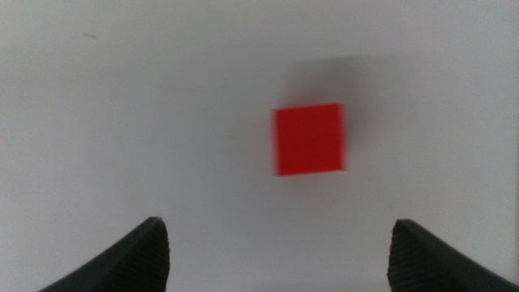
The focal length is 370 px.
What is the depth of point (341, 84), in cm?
30.2
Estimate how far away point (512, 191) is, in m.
0.294
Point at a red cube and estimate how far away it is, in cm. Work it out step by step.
Position in the image: (308, 138)
Endpoints: (273, 142), (345, 137)
Apparent size = sqrt((345 - 273)**2 + (142 - 137)**2) = 72 px
Actual size ~ 4.9 cm
Distance = focal length * actual size / apparent size = 370 * 4.9 / 72 = 25.2 cm
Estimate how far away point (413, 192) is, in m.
0.298
